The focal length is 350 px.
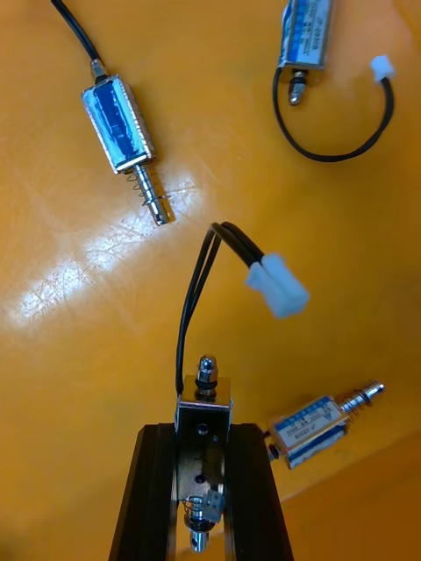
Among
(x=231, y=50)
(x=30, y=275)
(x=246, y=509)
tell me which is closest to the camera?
(x=246, y=509)

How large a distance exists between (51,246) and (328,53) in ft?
0.432

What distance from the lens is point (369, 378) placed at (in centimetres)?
14.9

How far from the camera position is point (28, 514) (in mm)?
178

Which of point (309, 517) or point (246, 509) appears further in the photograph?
point (309, 517)

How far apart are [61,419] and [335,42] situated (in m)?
0.197

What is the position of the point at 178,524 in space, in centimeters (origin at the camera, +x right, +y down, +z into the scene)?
(-1.2, 12.8, 17.3)

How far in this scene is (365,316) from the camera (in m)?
0.144

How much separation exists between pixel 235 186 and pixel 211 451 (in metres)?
0.094

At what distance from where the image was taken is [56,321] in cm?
15.4

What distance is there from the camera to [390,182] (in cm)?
13.2

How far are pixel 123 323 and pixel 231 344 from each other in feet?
0.158

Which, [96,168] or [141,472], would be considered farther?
[96,168]

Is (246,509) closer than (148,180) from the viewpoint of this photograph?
Yes

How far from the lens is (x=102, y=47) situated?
129 millimetres

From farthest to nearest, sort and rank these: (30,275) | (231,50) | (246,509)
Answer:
(30,275) > (231,50) > (246,509)

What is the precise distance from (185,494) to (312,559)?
0.283 feet

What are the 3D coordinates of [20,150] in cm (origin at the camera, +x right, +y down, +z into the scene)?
(-7.4, -5.0, 13.9)

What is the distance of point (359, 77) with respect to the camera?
12.4 cm

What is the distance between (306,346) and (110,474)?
0.115 m

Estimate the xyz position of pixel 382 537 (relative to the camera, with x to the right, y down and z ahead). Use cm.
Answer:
(6.9, 10.2, 13.0)

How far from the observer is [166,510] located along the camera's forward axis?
7.1 cm

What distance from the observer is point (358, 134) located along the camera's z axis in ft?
0.422
